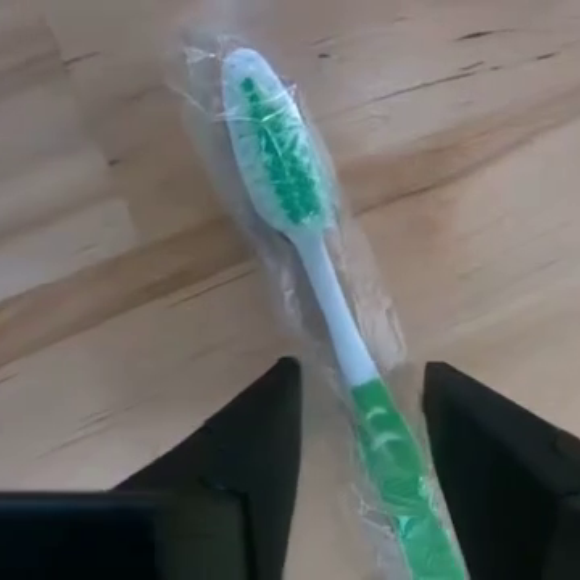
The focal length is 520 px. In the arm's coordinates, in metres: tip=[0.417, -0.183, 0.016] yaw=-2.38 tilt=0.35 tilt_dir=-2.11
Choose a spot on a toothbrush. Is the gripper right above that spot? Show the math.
Toothbrush: at (282, 168)
Where the gripper would land: (361, 385)
Error right in the image ≈ -0.017 m
Error up in the image ≈ 0.044 m
Image right, in the arm's axes = (cos(yaw), sin(yaw)) = (cos(-2.38), sin(-2.38)) = (-0.724, -0.690)
Image up, in the arm's axes = (-sin(yaw), cos(yaw)) = (0.690, -0.724)
Move = error right × image right + error up × image up = -0.017 × (-0.724, -0.690) + 0.044 × (0.690, -0.724) = (0.043, -0.020) m
Goal = tip + move = (0.417, -0.183) + (0.043, -0.020) = (0.460, -0.203) m
Distance to move = √(0.043² + (-0.020)²) = 0.047 m
Lined up (within 0.02 m)? 0.047 ≥ 0.02, so no
